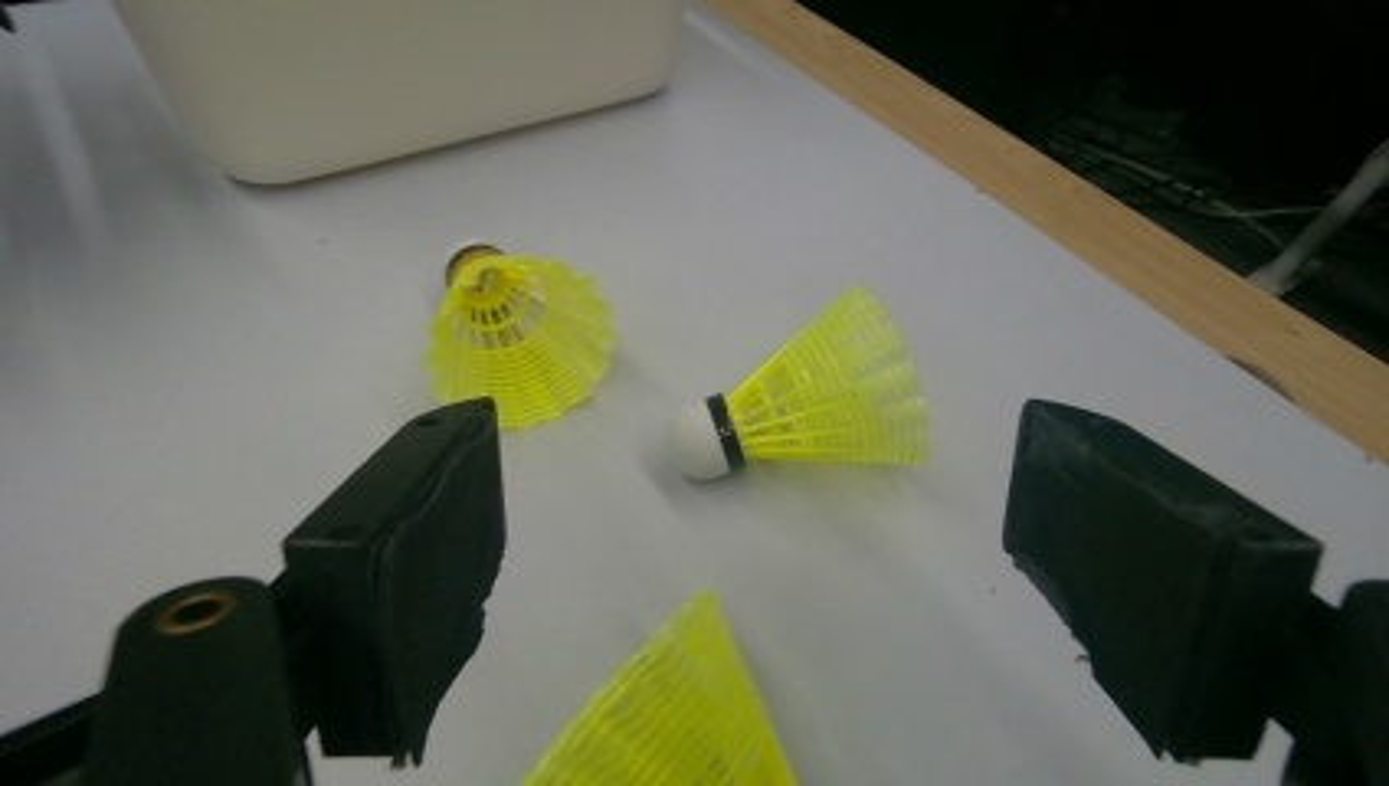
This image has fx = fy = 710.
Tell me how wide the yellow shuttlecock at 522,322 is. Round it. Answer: Looks like 0.06 m.
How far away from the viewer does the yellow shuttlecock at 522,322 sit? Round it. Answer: It's about 0.26 m away.
